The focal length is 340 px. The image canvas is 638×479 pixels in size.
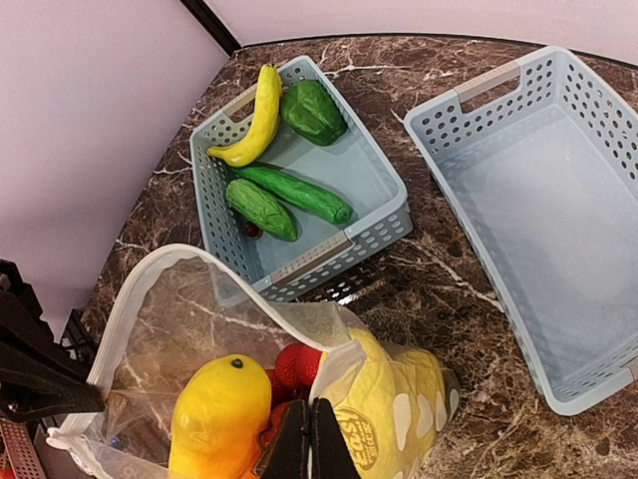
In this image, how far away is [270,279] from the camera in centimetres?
30.7

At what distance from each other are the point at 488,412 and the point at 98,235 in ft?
2.364

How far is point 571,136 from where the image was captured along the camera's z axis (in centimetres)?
29.4

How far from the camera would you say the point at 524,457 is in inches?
8.46

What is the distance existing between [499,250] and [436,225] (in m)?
0.074

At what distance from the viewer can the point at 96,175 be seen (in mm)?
584

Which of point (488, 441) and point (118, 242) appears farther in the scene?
point (118, 242)

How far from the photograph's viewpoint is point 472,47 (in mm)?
408

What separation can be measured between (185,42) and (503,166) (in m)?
0.703

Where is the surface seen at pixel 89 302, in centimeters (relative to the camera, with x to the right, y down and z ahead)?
(-45.2, 12.8, 59.3)

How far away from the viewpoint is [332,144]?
0.443m

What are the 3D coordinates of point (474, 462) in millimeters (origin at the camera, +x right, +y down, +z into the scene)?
(146, 197, 234)

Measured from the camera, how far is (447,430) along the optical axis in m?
0.258

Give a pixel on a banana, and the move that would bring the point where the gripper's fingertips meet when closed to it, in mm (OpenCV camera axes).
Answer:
(255, 120), offset (-72, -211, 337)

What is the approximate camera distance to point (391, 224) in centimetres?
31.1

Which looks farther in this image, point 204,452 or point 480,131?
point 480,131

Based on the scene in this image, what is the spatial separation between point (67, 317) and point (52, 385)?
624mm
